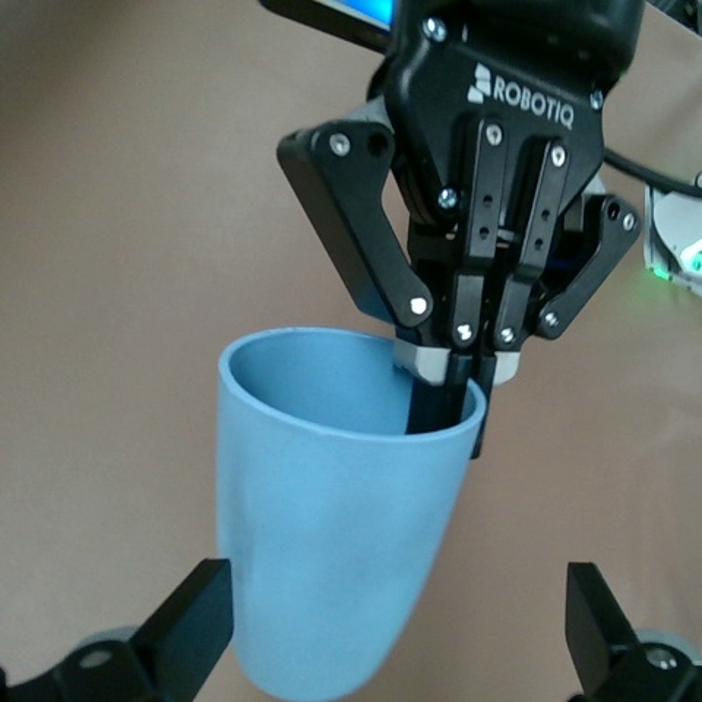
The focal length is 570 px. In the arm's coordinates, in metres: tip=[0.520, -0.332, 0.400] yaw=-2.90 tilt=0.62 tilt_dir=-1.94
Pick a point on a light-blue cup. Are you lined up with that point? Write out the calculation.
Light-blue cup: at (337, 500)
Where the gripper would land, going straight down: (373, 576)
Offset right in the picture ≈ -0.018 m
Offset up in the picture ≈ 0.021 m
Picture right, in the arm's axes = (cos(yaw), sin(yaw)) = (cos(-2.90), sin(-2.90)) = (-0.971, -0.239)
Picture up, in the arm's axes = (-sin(yaw), cos(yaw)) = (0.239, -0.971)
Move = offset right * picture right + offset up * picture up = -0.018 * (-0.971, -0.239) + 0.021 * (0.239, -0.971) = (0.022, -0.016) m
New position = tip + move = (0.520, -0.332) + (0.022, -0.016) = (0.542, -0.348) m
Length of the move = sqrt(0.022^2 + (-0.016)^2) = 0.027 m
Lined up (within 0.02 m)? 0.027 >= 0.02, so no
